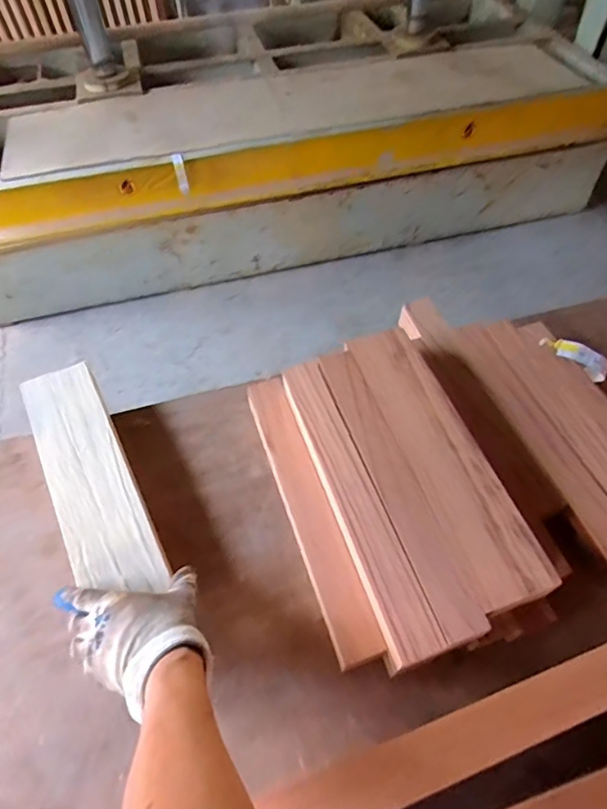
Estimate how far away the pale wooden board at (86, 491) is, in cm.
65.8
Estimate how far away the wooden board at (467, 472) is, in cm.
60.6
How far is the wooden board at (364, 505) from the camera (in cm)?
58.9
